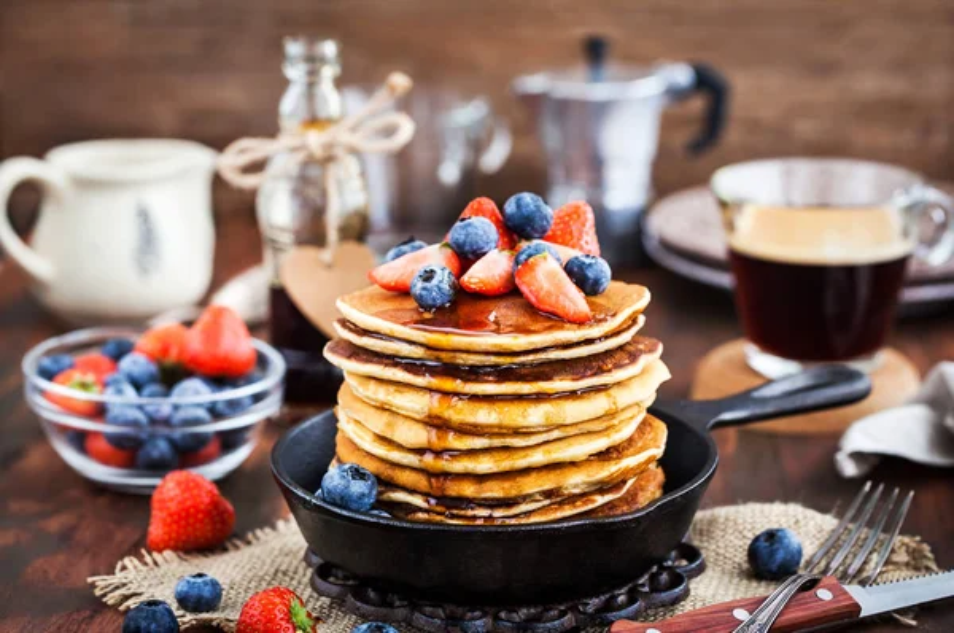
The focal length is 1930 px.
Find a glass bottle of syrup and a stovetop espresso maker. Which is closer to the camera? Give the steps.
Glass bottle of syrup: at (307, 212), depth ≈ 87.5 cm
Stovetop espresso maker: at (614, 135), depth ≈ 107.6 cm
Depths: 87.5 < 107.6
Closer: glass bottle of syrup
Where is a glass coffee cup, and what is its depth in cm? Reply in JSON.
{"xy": [826, 253], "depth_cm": 88.9}
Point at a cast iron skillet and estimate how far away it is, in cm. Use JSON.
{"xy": [539, 544], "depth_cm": 65.0}
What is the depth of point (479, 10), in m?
1.25
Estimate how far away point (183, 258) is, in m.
1.00
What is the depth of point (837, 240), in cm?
89.2
